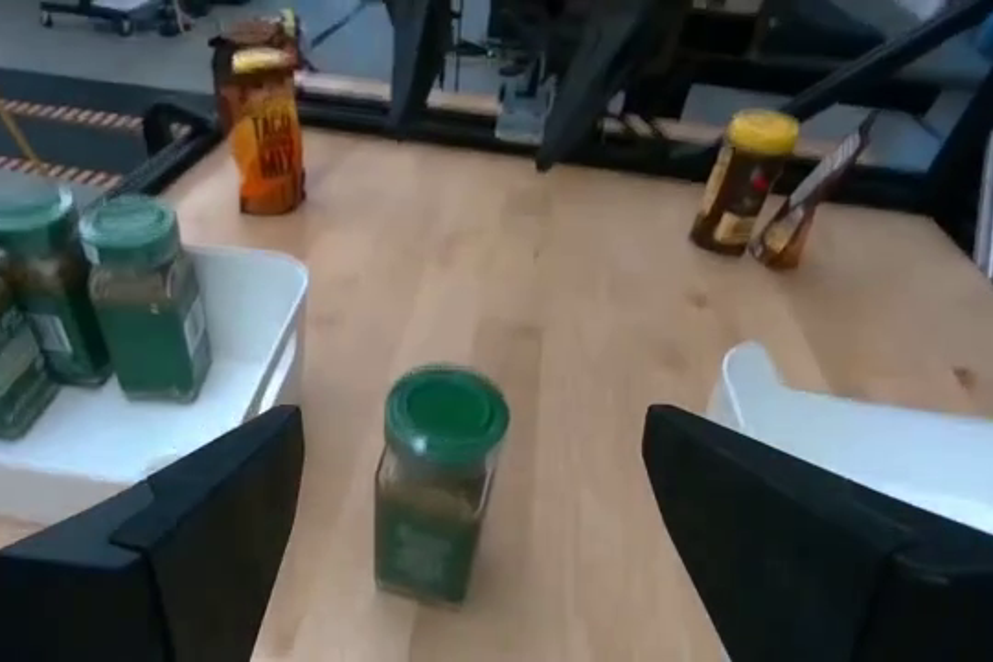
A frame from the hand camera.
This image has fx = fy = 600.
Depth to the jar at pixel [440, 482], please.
Somewhere near 20.6 centimeters.
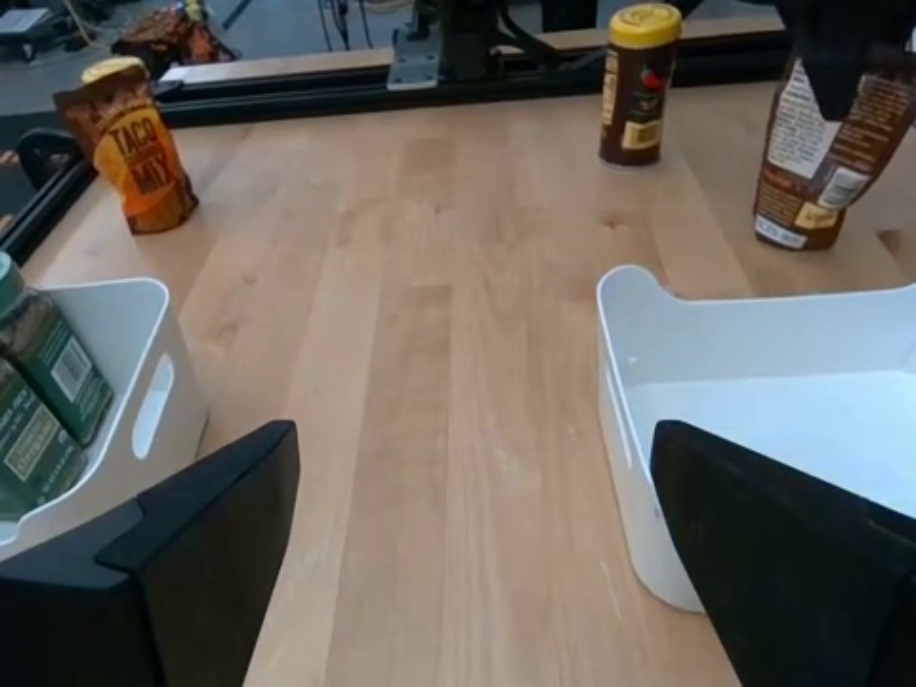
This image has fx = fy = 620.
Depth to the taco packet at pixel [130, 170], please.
Somewhere near 47.1 centimeters.
